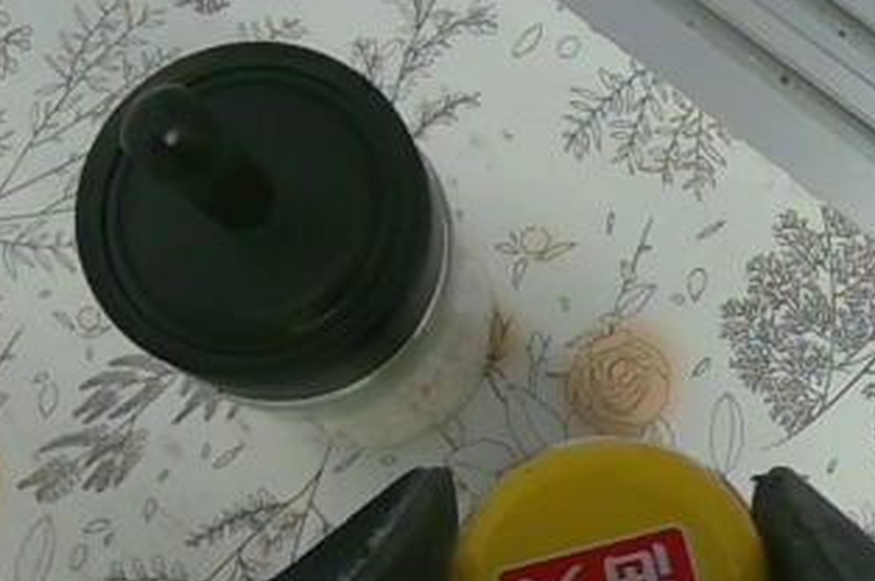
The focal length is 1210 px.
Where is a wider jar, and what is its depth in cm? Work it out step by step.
Pixel: (283, 272)
Edge pixels: (214, 386), (382, 95)
Size in the image = √((382 - 214)² + (386 - 95)²) = 336 px
True size ≈ 5.9 cm
Distance = focal length · true size / size in the image = 1210 · 5.9 / 336 = 21.2 cm
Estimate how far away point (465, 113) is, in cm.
32.8
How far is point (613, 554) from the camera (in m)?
0.12
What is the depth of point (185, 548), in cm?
30.8
